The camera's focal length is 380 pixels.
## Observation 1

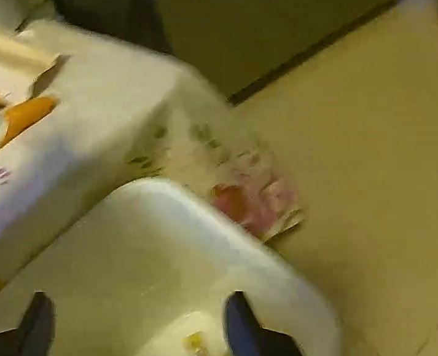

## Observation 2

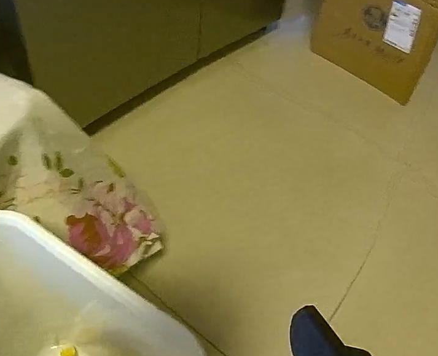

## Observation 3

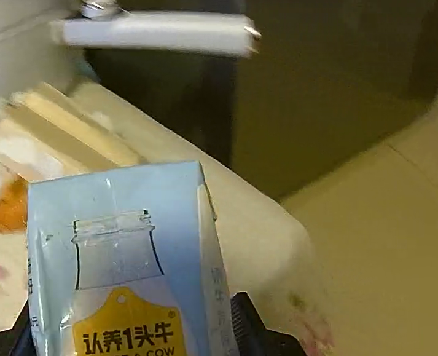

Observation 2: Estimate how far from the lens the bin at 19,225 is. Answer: The depth is 25.4 cm.
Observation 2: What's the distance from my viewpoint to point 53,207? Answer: The depth is 31.4 cm.
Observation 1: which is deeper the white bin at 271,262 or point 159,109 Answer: Farther: point 159,109
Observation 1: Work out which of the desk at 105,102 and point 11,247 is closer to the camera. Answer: Point 11,247 is closer.
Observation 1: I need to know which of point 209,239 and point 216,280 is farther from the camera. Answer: Probably point 216,280.
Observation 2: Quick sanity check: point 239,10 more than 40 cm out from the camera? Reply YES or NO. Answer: YES
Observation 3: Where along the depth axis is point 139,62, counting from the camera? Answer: 61.4 cm from the camera.
